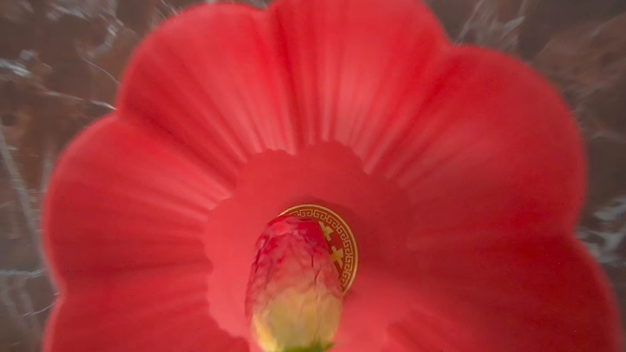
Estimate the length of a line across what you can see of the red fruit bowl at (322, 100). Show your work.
True size ≈ 24.4 cm
Edges: (43, 212), (578, 212)
Apparent size = 578 - 43 = 535 px
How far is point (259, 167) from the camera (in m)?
0.178
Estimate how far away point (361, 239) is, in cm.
16.7
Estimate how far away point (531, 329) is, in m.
0.121
